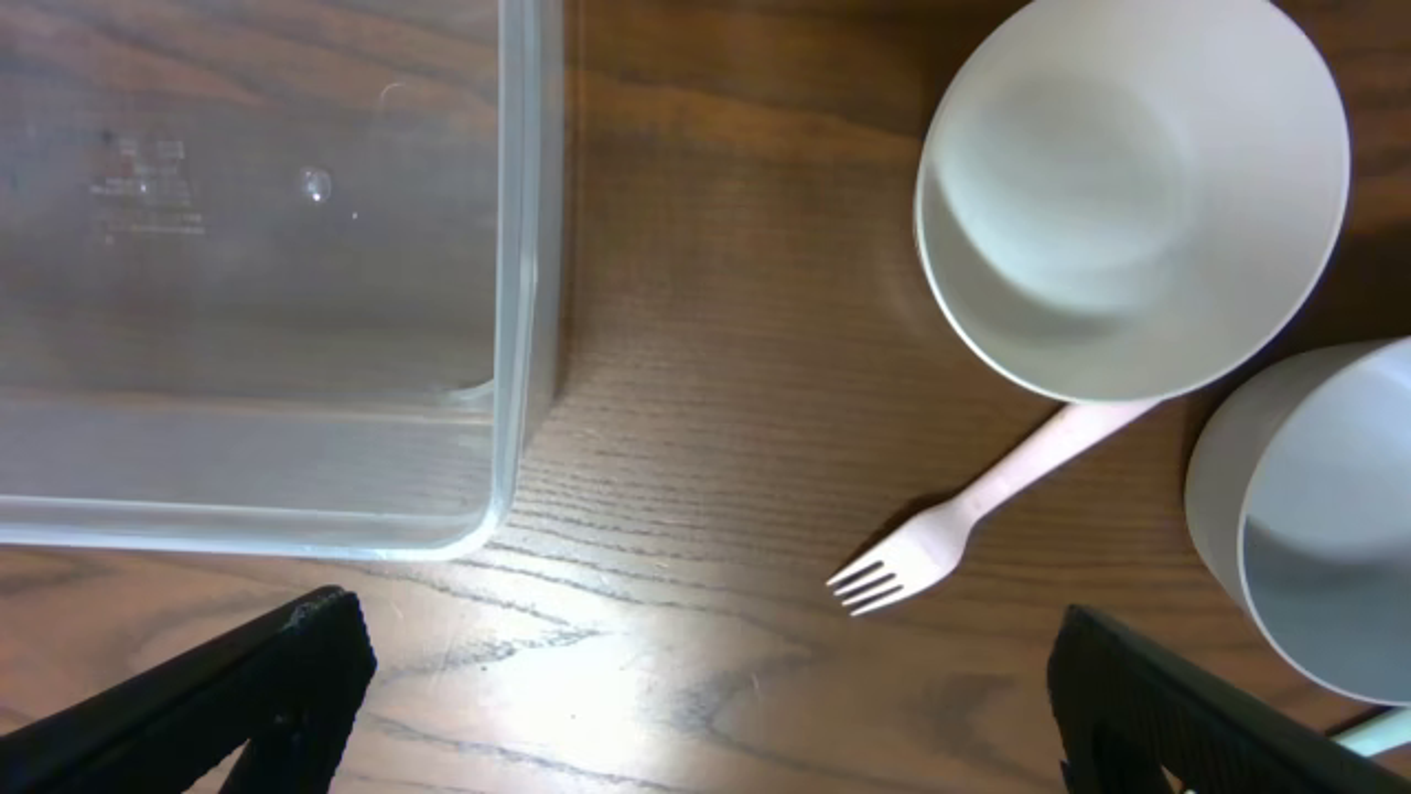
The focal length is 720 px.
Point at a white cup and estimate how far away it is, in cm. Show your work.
Position in the image: (1301, 462)
Edges: (1298, 356), (1298, 667)
Size in the image = 667 − 356 = 311 px
True size ≈ 10.2 cm
Distance = focal length × true size / size in the image = 720 × 10.2 / 311 = 23.6 cm
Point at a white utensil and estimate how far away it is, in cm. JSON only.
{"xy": [913, 559], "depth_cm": 26.0}
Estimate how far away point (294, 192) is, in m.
0.249
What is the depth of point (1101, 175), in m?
0.243
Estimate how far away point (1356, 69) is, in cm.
23.8
